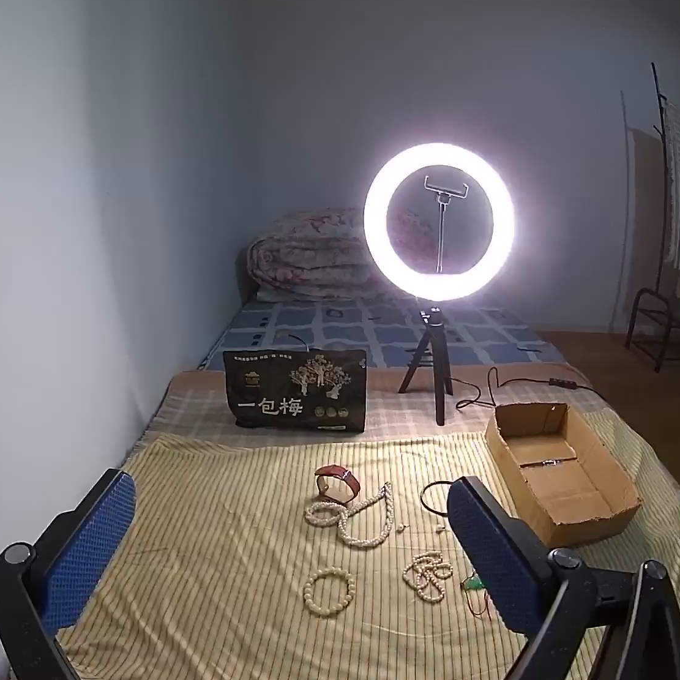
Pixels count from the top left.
the folded quilt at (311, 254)/the tripod farther from lens = the folded quilt
the black snack bag z distance from camera = 0.631 m
the yellow striped bedspread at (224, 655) range from camera = 0.300 m
